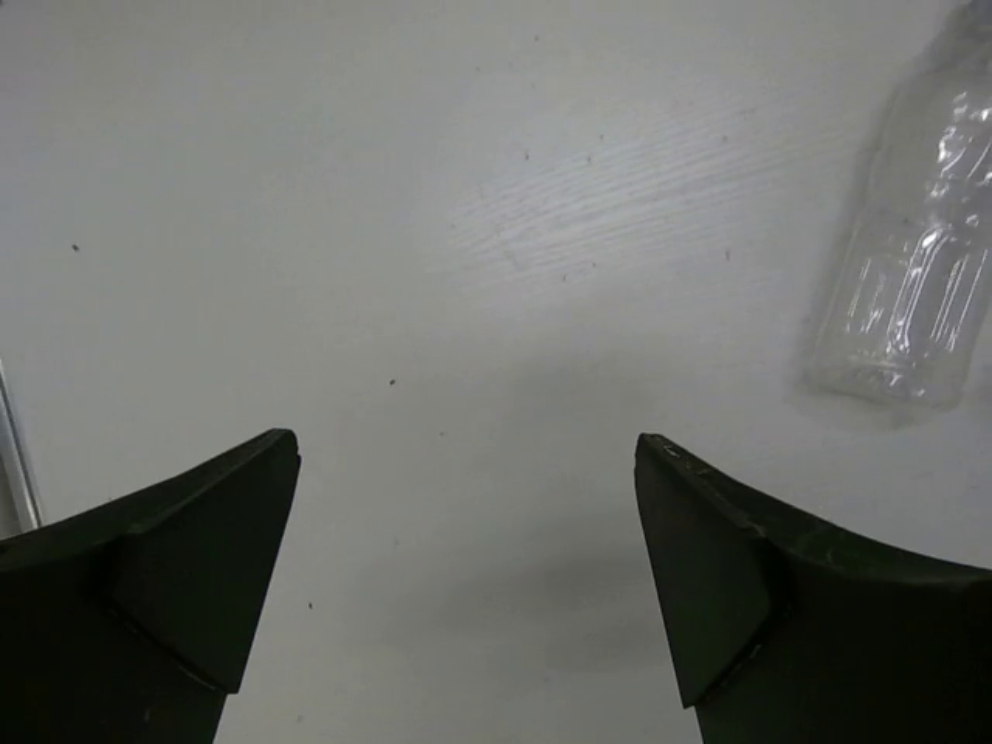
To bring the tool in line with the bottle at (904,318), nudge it right.
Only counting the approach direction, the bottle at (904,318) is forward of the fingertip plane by 14 centimeters.
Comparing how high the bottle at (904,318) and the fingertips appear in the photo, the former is higher.
